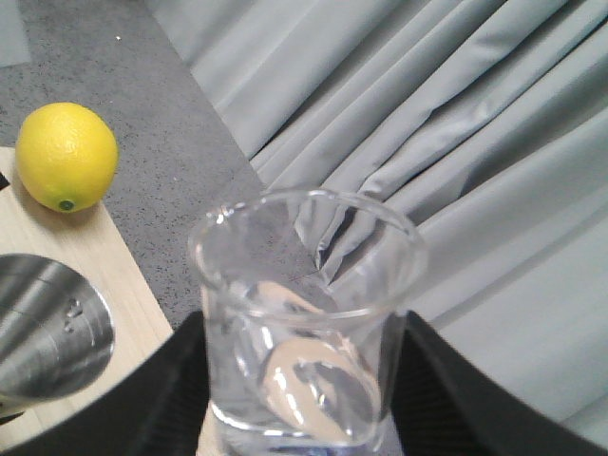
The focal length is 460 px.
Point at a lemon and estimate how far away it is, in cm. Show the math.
Position in the image: (66, 147)
Opposite edges: (48, 207), (82, 105)
Span in the image = √((82 - 48)² + (207 - 105)²) = 108 px
Real span ≈ 7.7 cm
Distance = focal length · real span / span in the image = 460 · 7.7 / 108 = 32.8 cm
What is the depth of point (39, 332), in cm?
14.7
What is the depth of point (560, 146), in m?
0.522
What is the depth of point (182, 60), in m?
0.769
